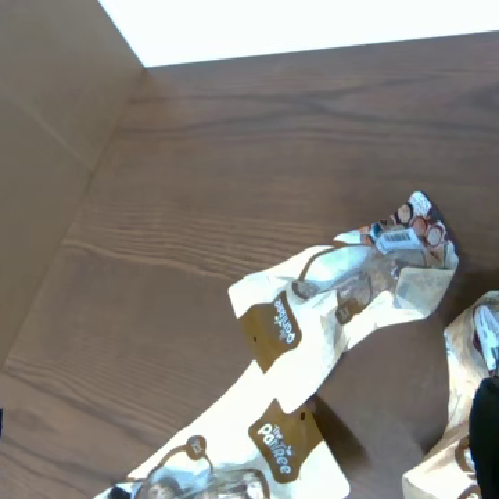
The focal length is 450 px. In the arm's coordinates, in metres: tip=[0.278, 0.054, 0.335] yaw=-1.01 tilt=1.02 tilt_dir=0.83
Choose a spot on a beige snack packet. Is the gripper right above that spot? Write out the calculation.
Beige snack packet: at (361, 284)
Where the gripper would land: (377, 477)
Gap right in the picture ≈ 0.015 m, after correcting for the viewing angle (in raw pixels, the point is left of the landing spot)
Gap up in the picture ≈ 0.159 m
Picture right, in the arm's axes = (cos(yaw), sin(yaw)) = (cos(-1.01), sin(-1.01)) = (0.532, -0.847)
Picture up, in the arm's axes = (-sin(yaw), cos(yaw)) = (0.847, 0.532)
Move = gap right × picture right + gap up × picture up = 0.015 × (0.532, -0.847) + 0.159 × (0.847, 0.532) = (0.143, 0.072) m
Target = tip + move = (0.278, 0.054) + (0.143, 0.072) = (0.421, 0.126) m
Distance to move = √(0.143² + 0.072²) = 0.160 m
Lined up (within 0.02 m)? 0.160 ≥ 0.02, so no
